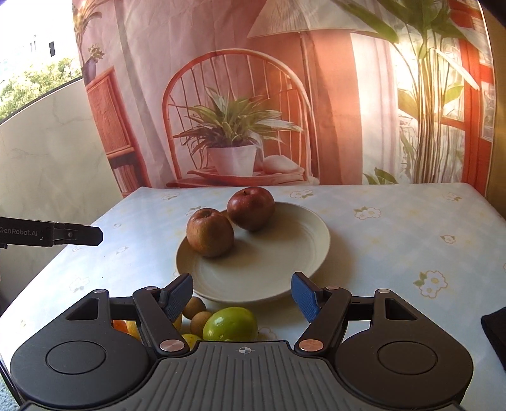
Prompt: the red apple at (250, 207), width
(Unit: cm) Roughly is fine.
Response: 6

Prompt: Camera distance of the green fruit at (232, 323), in cm? Roughly is fine.
Response: 17

Prompt: the brownish apple at (209, 231) how wide
(Unit: cm) Roughly is fine.
Response: 7

Prompt: The brownish apple at (209, 231) — depth, in cm? Roughly is fine.
Response: 29

Prompt: Report the depth value at the red apple at (250, 207). (Unit: cm) Roughly is fine.
Response: 31

